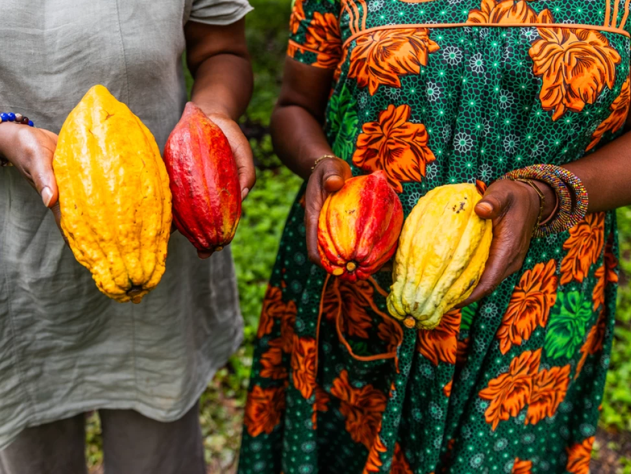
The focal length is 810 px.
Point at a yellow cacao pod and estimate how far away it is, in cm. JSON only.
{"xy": [113, 195], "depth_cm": 79.1}
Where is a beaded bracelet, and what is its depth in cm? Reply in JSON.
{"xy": [561, 195], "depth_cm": 86.1}
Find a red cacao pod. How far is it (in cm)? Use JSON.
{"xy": [203, 181], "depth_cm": 84.7}
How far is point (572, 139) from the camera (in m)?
0.901
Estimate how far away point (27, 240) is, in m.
0.996
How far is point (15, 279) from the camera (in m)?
1.021
